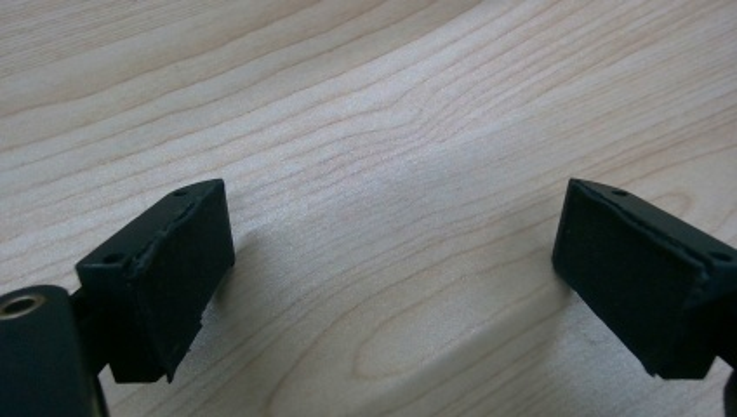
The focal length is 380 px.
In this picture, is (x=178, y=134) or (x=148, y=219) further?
(x=178, y=134)

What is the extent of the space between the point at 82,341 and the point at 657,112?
0.157m

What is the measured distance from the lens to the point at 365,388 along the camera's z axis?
8.7cm

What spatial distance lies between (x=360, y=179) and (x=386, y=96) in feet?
0.102

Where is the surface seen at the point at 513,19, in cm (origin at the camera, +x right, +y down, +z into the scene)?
(5.3, -6.8, 13.5)

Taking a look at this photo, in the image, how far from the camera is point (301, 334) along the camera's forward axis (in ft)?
0.299

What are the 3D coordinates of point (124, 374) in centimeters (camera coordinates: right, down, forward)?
(-4.1, 2.8, 6.3)

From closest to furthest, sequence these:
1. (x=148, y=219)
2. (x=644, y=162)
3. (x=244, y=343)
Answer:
(x=148, y=219) → (x=244, y=343) → (x=644, y=162)

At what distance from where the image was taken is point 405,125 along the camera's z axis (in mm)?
115

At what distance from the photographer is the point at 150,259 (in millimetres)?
61

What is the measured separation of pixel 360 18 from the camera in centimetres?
13.3

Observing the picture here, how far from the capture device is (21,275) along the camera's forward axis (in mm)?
96

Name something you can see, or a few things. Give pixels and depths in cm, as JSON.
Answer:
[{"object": "bare tabletop", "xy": [365, 131], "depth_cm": 11.4}]

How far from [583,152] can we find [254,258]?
10.1cm

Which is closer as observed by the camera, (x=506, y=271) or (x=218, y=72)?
(x=506, y=271)

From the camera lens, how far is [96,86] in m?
0.119

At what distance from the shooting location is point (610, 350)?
9.1cm
